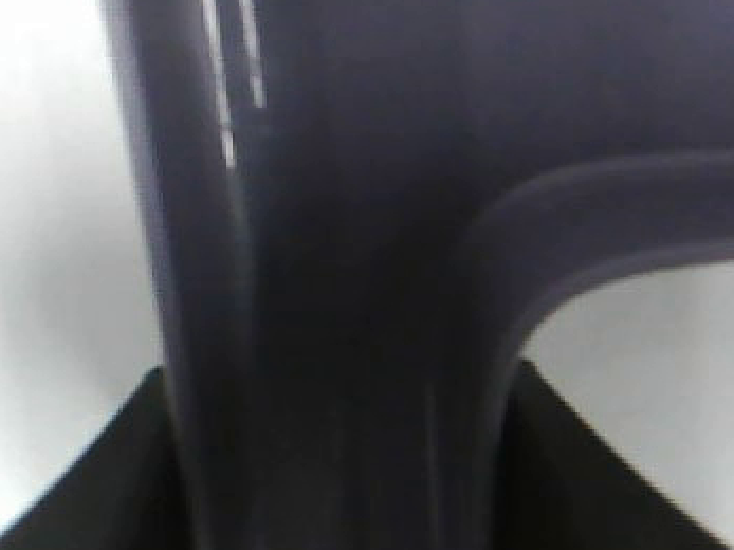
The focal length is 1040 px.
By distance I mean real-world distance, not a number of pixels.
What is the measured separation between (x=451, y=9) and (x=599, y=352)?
0.050 m

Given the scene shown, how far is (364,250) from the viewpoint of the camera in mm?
129

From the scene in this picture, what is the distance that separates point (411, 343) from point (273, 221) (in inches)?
0.94

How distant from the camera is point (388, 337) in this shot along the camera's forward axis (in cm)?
13.4

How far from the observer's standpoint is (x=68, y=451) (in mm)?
144

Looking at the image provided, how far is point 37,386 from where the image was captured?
140mm

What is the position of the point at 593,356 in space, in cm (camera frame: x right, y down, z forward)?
(2.9, 1.0, 13.9)

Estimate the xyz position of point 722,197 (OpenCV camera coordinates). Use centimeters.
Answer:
(4.3, -1.0, 12.9)

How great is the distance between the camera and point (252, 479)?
0.137 m

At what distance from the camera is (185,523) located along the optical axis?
0.107 m

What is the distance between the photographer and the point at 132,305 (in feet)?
0.437

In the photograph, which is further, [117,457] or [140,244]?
[140,244]

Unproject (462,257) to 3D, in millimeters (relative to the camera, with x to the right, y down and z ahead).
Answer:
(12, -2, 130)

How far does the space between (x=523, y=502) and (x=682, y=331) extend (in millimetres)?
44

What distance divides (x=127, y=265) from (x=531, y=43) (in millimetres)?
56

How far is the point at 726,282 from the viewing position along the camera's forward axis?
0.441 ft

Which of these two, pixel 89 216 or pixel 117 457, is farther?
pixel 89 216

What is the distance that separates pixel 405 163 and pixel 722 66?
3.8cm

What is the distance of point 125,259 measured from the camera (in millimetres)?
130
